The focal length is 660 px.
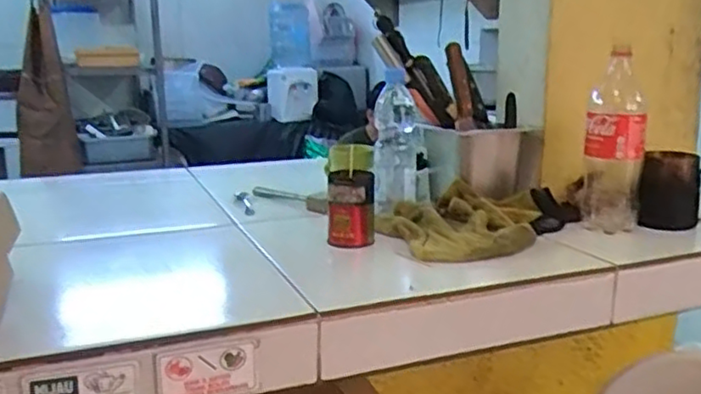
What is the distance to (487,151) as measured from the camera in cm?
103.3

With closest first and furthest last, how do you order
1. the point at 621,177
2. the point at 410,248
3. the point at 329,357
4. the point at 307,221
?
the point at 329,357
the point at 410,248
the point at 621,177
the point at 307,221

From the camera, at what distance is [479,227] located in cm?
92.2

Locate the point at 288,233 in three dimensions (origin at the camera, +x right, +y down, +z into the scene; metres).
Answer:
(-0.099, 0.059, 1.057)

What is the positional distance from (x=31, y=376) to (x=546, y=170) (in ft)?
2.616

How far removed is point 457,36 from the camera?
2688mm

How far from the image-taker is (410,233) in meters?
0.921

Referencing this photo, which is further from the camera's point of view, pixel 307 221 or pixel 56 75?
pixel 56 75

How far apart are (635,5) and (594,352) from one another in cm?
58.5

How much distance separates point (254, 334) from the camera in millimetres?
674

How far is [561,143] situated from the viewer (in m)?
1.078

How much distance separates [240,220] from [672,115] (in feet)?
2.447

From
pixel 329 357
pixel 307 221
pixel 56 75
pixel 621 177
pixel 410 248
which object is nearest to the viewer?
pixel 329 357

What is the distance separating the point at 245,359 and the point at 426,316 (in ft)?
0.682

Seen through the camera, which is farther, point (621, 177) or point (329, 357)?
point (621, 177)

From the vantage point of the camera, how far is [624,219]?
38.20 inches

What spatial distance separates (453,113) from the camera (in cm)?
104.5

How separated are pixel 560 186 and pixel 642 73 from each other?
23.1cm

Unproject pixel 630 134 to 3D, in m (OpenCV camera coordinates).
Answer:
(0.387, -0.086, 0.916)

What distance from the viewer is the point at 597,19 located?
1038mm

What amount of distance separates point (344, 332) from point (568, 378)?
61.6 cm

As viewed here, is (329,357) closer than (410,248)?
Yes

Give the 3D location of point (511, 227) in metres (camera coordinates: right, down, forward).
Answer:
(0.221, 0.043, 0.912)
